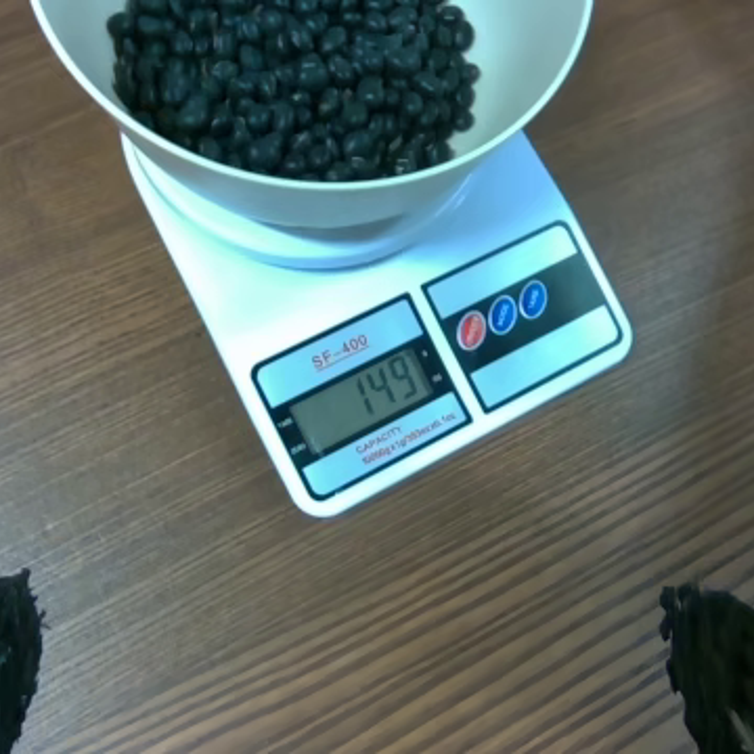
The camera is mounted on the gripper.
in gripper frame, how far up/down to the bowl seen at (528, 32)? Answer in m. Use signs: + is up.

0.077

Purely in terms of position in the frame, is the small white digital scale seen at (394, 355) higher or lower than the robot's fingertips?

higher

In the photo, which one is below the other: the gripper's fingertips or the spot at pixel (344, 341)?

the gripper's fingertips

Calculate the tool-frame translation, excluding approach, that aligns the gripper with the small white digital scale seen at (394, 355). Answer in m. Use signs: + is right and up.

[0.009, -0.033]

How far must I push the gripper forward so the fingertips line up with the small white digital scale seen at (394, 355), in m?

0.164

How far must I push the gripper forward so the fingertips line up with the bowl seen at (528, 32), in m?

0.191

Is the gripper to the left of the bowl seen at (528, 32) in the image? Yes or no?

yes

